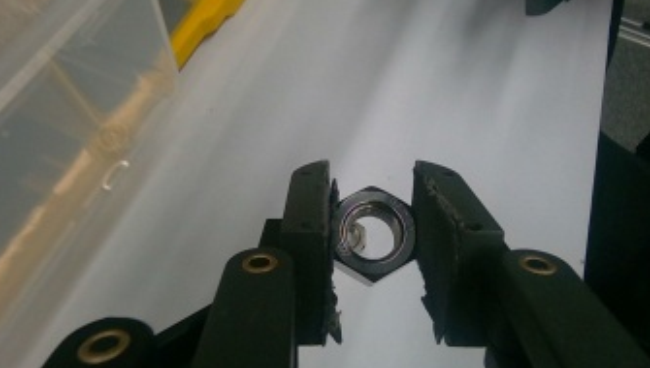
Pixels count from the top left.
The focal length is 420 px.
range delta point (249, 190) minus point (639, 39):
-103.9 centimeters.
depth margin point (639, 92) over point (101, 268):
97.9 centimeters.
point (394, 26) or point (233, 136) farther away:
Point (394, 26).
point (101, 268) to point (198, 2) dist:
18.2 centimeters.
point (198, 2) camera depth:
28.5 centimeters.
